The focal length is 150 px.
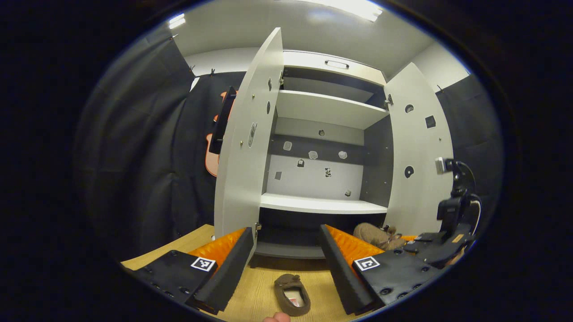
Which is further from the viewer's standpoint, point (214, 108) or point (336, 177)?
point (214, 108)

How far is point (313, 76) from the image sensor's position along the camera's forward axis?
540 mm

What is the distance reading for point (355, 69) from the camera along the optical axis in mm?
470

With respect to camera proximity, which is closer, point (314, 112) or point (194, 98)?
point (314, 112)

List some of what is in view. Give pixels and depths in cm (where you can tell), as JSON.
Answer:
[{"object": "shoe cabinet", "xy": [320, 134], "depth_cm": 62.1}, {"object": "wooden floor", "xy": [264, 295]}]

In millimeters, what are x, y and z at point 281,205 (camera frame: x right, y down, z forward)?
(-11, 133, 391)

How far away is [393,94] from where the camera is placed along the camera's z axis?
1.291 ft

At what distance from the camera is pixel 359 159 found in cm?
61.7

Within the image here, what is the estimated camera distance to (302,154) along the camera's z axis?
2.026 feet

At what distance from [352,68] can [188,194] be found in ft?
4.32

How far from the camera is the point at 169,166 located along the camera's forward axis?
0.71 metres

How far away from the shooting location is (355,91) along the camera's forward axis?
0.58 metres

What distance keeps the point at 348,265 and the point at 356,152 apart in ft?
2.10

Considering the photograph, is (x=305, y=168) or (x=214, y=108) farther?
(x=214, y=108)

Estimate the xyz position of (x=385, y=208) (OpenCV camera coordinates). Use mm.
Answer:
(346, 175, 386)

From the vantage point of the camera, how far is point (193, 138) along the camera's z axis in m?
0.87

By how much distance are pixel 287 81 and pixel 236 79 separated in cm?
64.7

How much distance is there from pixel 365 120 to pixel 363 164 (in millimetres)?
237
